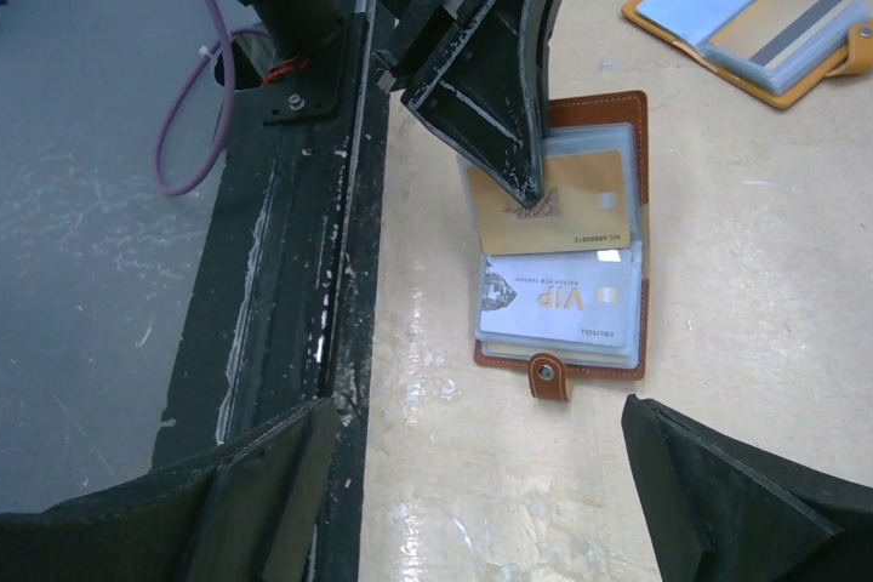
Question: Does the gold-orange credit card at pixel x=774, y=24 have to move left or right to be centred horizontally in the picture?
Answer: left

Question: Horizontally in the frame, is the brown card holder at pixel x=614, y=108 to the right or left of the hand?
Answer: right

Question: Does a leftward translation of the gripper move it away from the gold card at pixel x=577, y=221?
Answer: yes

